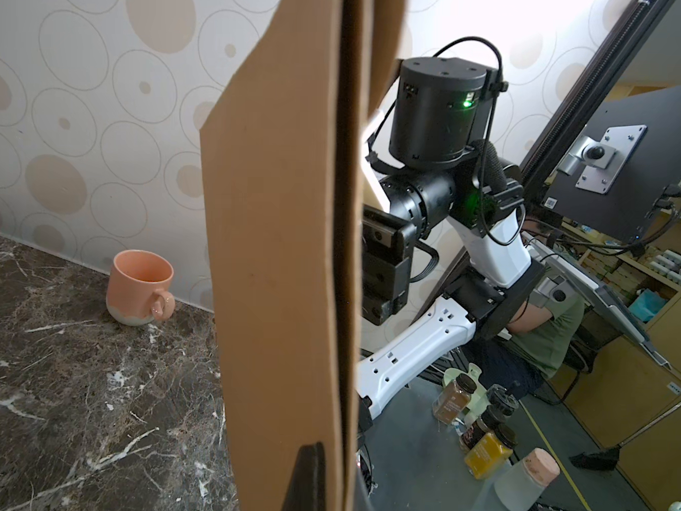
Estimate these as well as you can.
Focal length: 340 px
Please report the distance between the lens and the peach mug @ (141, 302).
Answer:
21.5 in.
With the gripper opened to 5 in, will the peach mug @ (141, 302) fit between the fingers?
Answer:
Yes.
